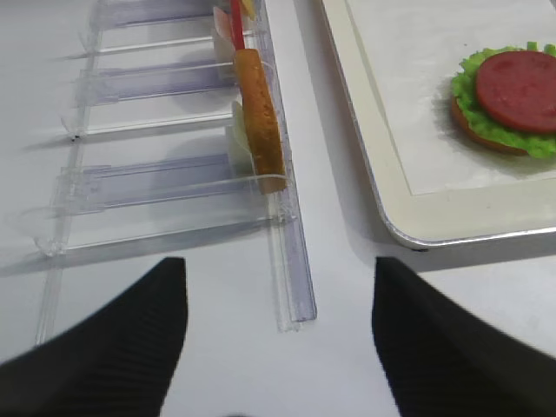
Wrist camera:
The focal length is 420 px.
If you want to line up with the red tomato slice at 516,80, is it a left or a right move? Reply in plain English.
Hmm, right.

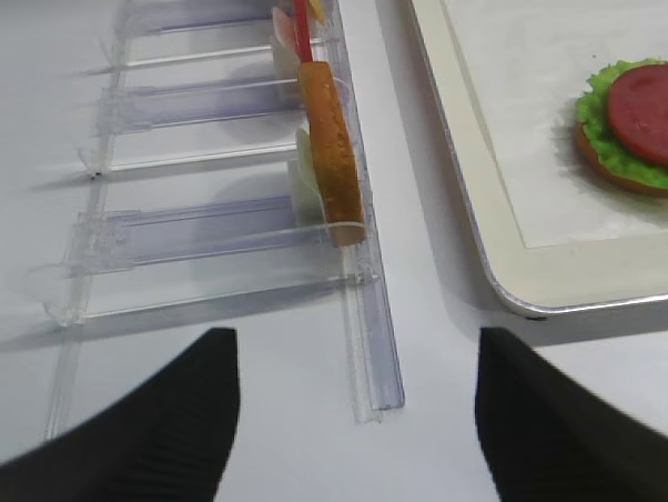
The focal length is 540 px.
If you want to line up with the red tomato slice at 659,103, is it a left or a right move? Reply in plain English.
Hmm, right.

